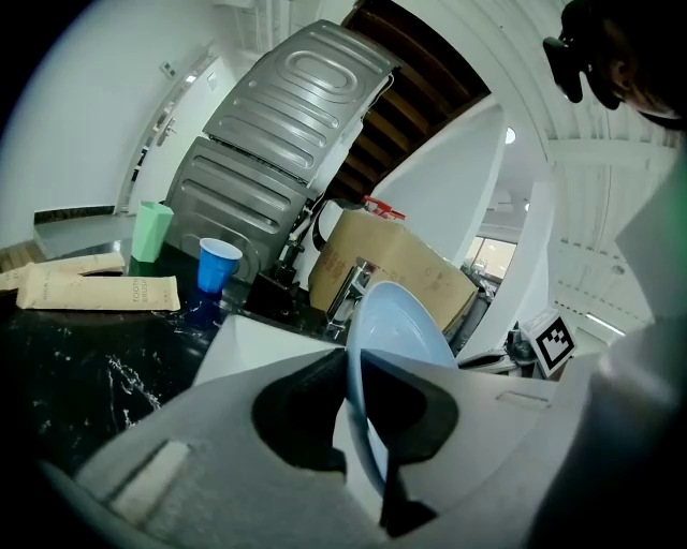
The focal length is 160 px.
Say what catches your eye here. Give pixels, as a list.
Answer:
- pale blue plate (404,323)

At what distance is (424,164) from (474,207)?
0.90m

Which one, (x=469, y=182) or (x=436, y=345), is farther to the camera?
(x=469, y=182)

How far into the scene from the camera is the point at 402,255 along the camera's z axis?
0.42 metres

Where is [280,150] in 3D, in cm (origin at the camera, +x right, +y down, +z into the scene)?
(-22.7, -41.8, 46.7)

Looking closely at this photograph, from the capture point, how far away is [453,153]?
103.9 cm

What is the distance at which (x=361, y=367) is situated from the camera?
0.314 feet

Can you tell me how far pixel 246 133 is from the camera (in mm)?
409

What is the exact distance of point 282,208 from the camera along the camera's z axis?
0.54 meters

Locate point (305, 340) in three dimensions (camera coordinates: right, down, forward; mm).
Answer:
(-81, 142, 306)

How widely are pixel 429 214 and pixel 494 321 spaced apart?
3.429 ft

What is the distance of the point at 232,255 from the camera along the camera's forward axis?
0.816 ft

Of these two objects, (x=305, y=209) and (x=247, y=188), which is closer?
(x=247, y=188)

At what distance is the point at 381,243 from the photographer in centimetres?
43.4

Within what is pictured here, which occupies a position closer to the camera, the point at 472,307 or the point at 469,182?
the point at 469,182

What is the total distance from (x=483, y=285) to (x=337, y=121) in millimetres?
1401

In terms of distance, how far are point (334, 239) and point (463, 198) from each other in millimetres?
875

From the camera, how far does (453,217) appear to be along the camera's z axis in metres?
0.89
